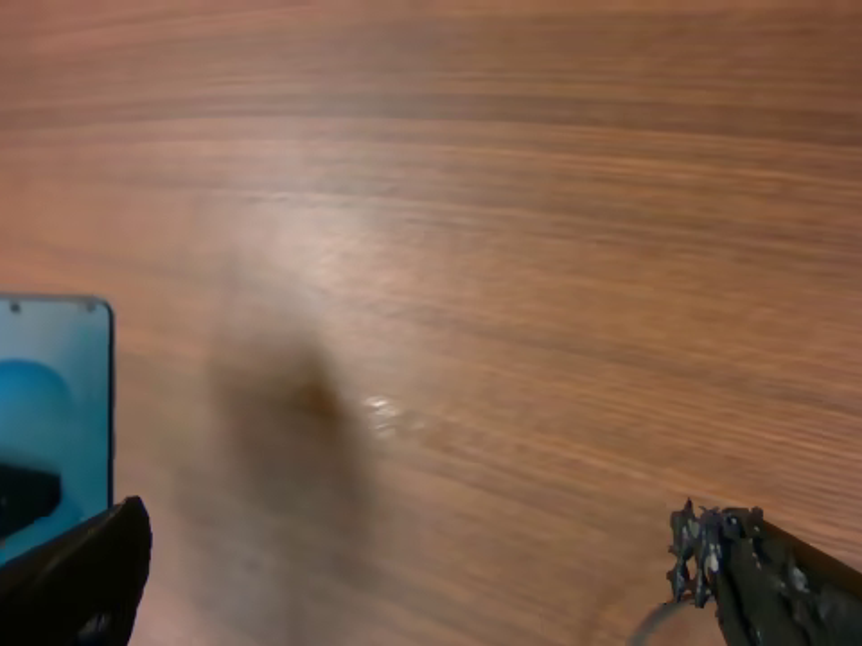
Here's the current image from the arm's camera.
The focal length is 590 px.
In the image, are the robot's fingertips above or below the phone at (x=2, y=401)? below
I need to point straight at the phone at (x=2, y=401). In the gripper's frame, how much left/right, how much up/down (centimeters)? 16.1 cm left, 4.6 cm down
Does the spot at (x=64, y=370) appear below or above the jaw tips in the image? above
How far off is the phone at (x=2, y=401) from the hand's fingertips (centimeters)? 20.1 cm
